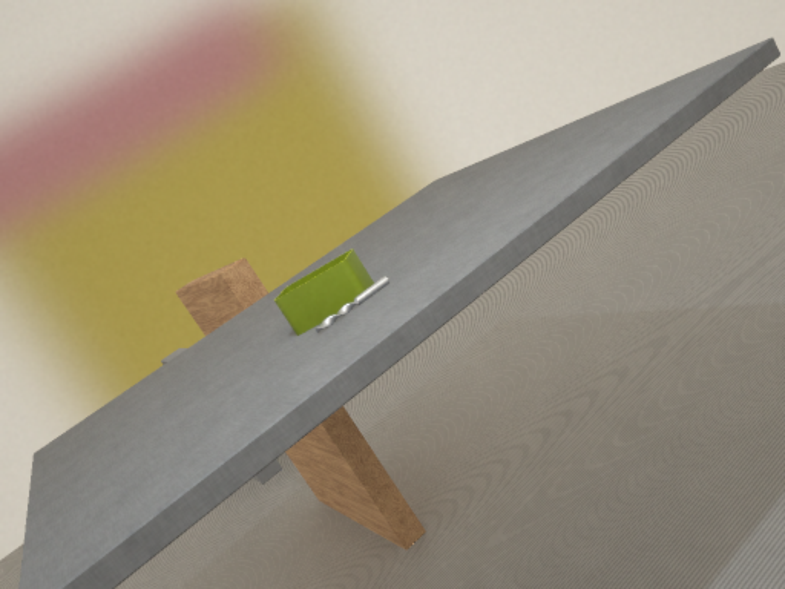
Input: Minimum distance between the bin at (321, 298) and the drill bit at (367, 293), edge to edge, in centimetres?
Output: 0.7
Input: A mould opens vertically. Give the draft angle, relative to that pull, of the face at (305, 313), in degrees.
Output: 0
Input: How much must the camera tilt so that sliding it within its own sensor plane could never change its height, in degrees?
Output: 79
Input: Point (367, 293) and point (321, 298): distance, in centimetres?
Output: 6.7
